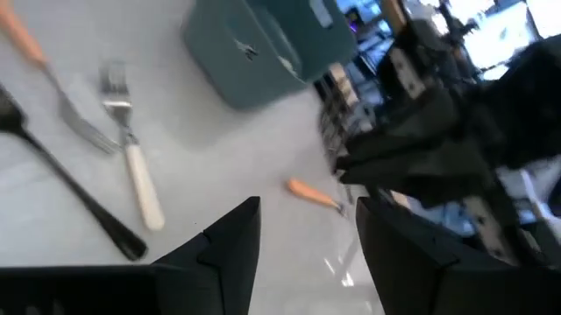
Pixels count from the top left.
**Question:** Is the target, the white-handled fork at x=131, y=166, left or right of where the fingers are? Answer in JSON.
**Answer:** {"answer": "left"}

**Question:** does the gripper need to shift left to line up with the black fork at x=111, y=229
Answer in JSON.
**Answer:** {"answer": true}

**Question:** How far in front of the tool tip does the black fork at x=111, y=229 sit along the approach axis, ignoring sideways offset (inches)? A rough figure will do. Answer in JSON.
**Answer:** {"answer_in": 5}

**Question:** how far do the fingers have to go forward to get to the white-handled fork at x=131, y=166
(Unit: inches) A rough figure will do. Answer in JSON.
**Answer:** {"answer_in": 6}

